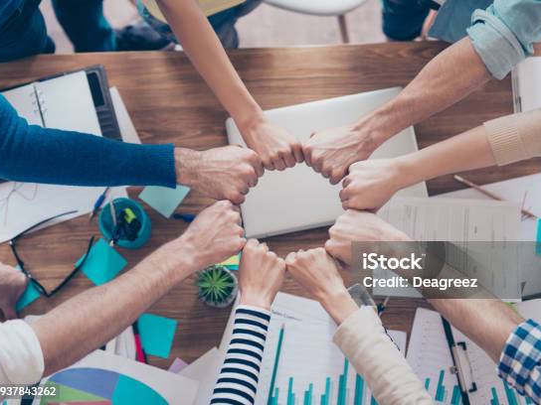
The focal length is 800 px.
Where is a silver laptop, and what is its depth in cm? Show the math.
Position in the image: (301, 181)
Edge pixels: (246, 228), (399, 89)
Apparent size = √((399 - 246)² + (228 - 89)²) = 207 px
Actual size ≈ 38.2 cm
Depth = focal length · actual size / apparent size = 800 · 38.2 / 207 = 147.6 cm
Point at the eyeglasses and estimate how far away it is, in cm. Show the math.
Position in the image: (27, 271)
Edge pixels: (24, 230), (66, 284)
Apparent size = √((66 - 24)² + (284 - 230)²) = 68 px
Actual size ≈ 12.5 cm
Depth = focal length · actual size / apparent size = 800 · 12.5 / 68 = 147.1 cm
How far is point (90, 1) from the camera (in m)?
1.826
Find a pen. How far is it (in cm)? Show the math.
Position in the image: (489, 194)
Edge pixels: (453, 176), (536, 216)
Apparent size = √((536 - 453)² + (216 - 176)²) = 92 px
Actual size ≈ 16.9 cm
Depth = focal length · actual size / apparent size = 800 · 16.9 / 92 = 147.0 cm
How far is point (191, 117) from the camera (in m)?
1.541
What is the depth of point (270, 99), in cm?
154.1
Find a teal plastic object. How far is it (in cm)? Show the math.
Position in the image: (139, 215)
Edge pixels: (102, 208), (149, 236)
Apparent size = √((149 - 102)² + (236 - 208)²) = 55 px
Actual size ≈ 10.0 cm
Depth = focal length · actual size / apparent size = 800 · 10.0 / 55 = 145.5 cm
